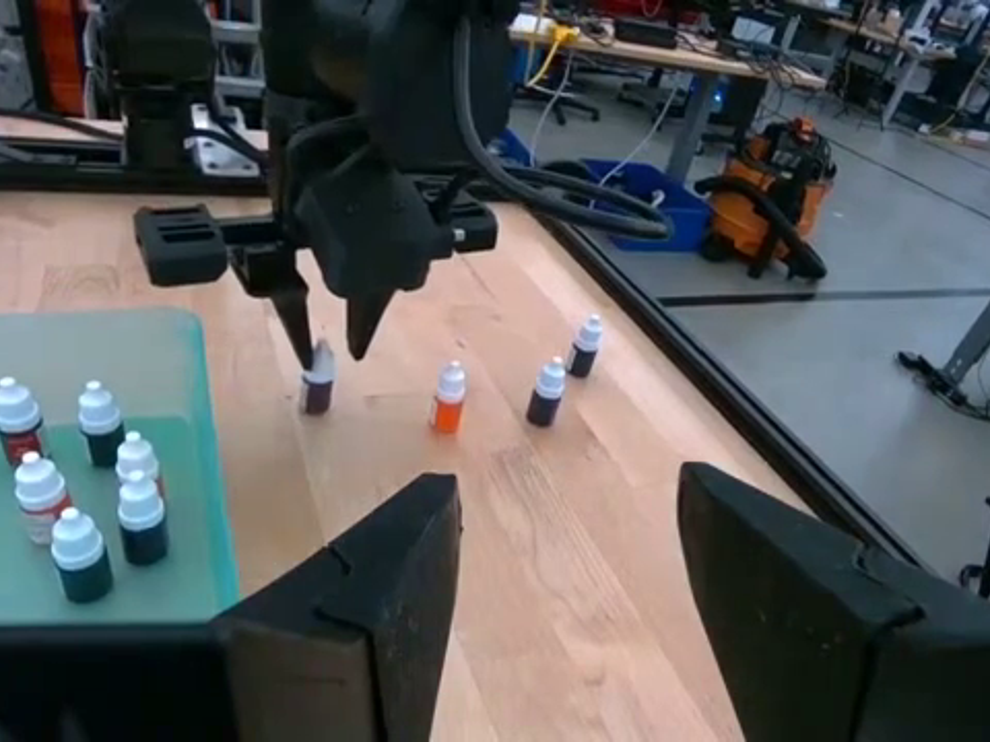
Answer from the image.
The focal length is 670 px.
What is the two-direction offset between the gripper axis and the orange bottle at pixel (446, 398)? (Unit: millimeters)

It's 48 millimeters to the left and 100 millimeters down in the gripper's frame.

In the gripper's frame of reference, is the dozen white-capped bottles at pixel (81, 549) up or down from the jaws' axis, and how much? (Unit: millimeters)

Shift 105 millimeters down.

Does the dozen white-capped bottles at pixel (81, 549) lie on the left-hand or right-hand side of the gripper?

My answer: left.

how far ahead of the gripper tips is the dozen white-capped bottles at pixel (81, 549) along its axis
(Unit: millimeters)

Around 130 millimeters forward.

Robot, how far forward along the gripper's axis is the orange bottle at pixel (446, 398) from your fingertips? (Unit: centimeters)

Looks like 27.7 centimeters.

